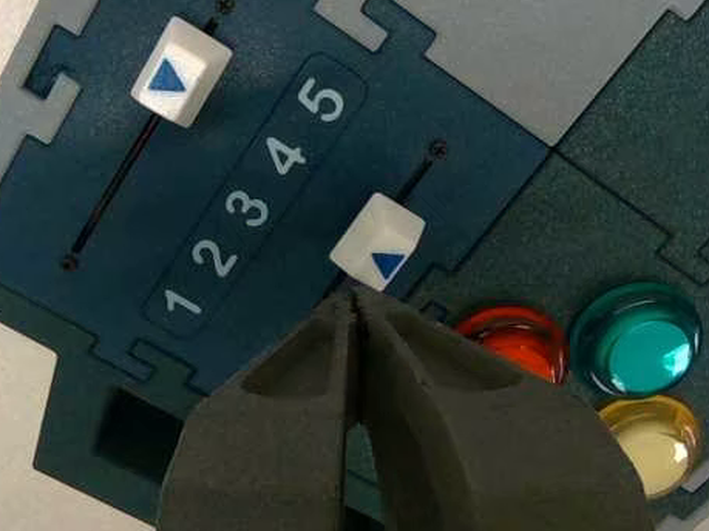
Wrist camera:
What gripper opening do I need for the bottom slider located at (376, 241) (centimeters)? Close to 1.4 cm.
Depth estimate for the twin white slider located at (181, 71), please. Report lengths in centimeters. Close to 12.8 cm.
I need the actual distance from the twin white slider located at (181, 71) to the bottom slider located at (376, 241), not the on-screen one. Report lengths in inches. Roughly 2.1 in.
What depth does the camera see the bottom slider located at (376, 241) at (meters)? Roughly 0.142 m.
